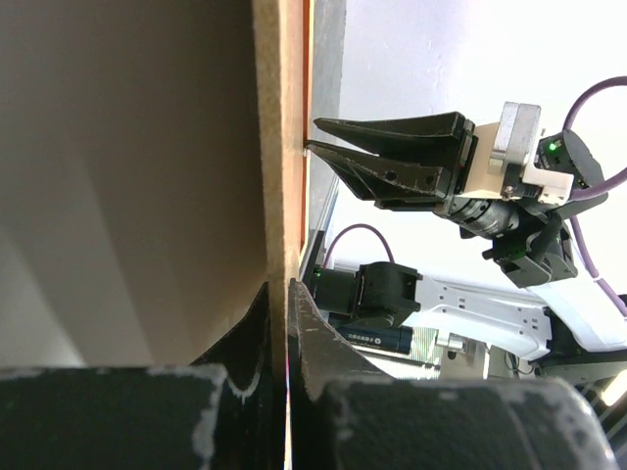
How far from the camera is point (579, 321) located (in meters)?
0.514

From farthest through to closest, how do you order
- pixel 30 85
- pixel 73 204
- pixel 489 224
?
pixel 489 224, pixel 73 204, pixel 30 85

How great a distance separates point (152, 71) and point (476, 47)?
2.100ft

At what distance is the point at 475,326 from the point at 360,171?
0.332m

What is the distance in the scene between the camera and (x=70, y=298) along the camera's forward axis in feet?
0.420

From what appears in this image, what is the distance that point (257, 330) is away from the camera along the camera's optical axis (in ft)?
0.319

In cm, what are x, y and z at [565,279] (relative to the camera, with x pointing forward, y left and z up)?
(45.6, -26.3, -4.7)

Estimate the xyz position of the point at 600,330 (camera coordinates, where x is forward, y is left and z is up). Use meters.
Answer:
(0.518, -0.339, -0.113)

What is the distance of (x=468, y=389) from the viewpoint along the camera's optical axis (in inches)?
1.34

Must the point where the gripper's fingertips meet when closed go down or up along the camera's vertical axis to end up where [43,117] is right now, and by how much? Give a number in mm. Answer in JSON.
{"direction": "up", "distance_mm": 50}

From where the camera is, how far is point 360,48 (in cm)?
69.4

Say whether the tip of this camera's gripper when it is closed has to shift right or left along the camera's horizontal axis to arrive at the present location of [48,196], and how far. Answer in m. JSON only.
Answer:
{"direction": "left", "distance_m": 0.064}

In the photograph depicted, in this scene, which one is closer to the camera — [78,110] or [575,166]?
[78,110]

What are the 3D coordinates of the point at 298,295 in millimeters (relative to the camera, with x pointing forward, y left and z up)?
(126, 5, -18)

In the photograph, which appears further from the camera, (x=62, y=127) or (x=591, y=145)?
(x=591, y=145)

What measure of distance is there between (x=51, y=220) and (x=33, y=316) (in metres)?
0.028

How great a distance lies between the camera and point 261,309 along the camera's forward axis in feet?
0.370

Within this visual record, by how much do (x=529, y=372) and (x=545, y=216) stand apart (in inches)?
12.09

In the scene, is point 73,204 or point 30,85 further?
point 73,204

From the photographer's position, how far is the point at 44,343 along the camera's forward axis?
0.395ft

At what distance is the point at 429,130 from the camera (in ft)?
1.143

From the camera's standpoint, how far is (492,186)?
321 mm

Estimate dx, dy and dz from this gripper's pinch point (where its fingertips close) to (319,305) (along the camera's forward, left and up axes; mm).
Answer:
(458, -19, -81)

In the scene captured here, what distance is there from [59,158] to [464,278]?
95.0 centimetres

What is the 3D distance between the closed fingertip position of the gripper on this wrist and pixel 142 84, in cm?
8.9

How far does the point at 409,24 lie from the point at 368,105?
142 millimetres

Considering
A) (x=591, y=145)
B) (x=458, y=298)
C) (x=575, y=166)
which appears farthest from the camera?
(x=591, y=145)
